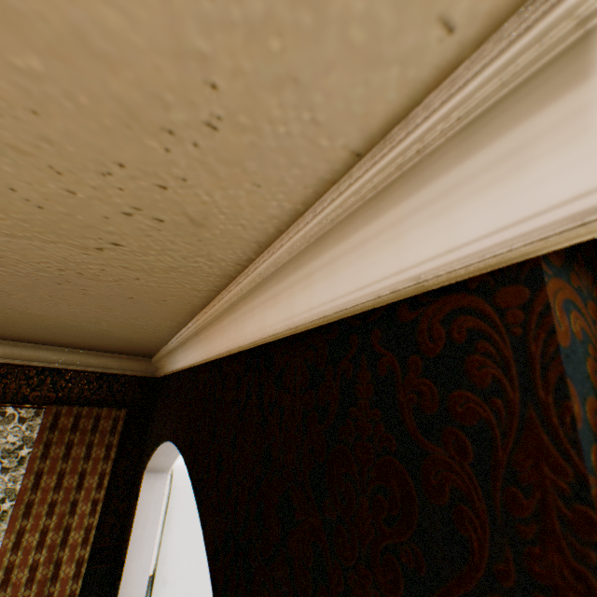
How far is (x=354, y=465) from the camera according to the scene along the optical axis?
53cm

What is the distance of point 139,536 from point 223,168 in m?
3.82

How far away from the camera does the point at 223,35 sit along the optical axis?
0.35 metres

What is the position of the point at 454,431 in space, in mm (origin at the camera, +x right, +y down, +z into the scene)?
(205, 175, 392)

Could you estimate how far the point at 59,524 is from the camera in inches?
114

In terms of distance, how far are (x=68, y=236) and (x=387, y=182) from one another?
0.87m

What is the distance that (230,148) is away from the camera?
0.51 meters

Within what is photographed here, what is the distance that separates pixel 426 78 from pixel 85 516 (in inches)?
168

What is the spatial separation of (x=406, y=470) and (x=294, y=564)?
38 cm

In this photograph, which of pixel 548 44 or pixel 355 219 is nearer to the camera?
pixel 548 44

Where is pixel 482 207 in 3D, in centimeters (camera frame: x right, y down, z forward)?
(23, -11, 38)

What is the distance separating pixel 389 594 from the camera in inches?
16.6

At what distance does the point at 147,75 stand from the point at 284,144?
0.20 meters

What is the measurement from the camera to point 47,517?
2.86 meters

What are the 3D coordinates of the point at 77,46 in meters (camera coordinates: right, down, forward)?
(-0.27, -0.31, 0.37)

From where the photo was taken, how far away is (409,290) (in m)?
0.48

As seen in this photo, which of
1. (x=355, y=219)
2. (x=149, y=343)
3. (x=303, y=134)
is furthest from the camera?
(x=149, y=343)

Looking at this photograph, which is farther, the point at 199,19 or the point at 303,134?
the point at 303,134

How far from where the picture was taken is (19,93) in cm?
44

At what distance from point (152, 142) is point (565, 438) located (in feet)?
2.24

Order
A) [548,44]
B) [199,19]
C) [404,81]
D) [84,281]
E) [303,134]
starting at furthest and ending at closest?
[84,281]
[303,134]
[404,81]
[199,19]
[548,44]

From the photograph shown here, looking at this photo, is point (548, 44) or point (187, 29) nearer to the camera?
point (548, 44)

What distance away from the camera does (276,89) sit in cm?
40
